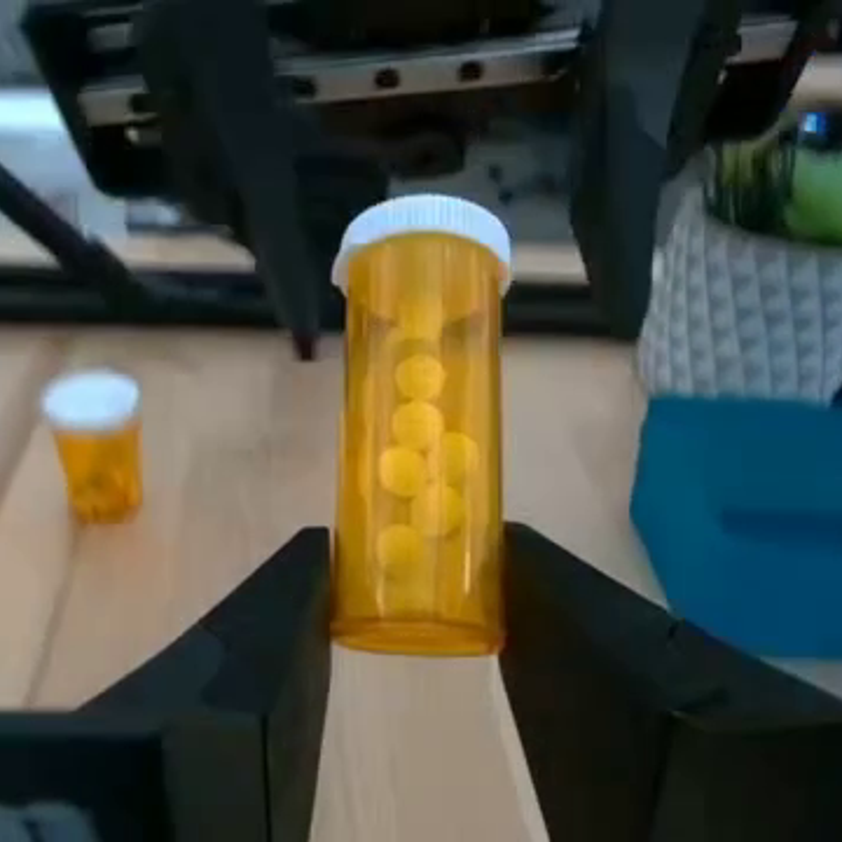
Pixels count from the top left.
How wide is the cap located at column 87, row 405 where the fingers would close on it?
I'd say 45mm.
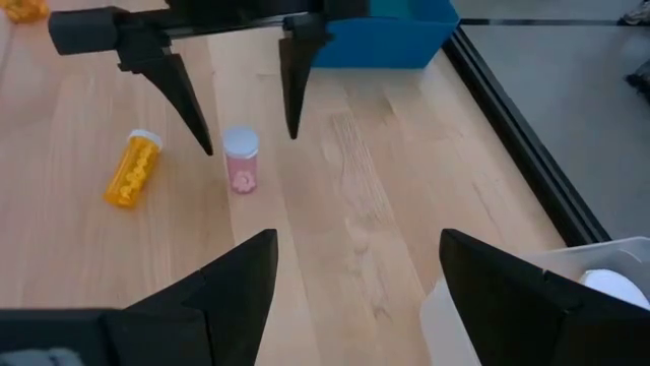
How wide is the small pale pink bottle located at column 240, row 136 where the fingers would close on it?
I'd say 21mm.
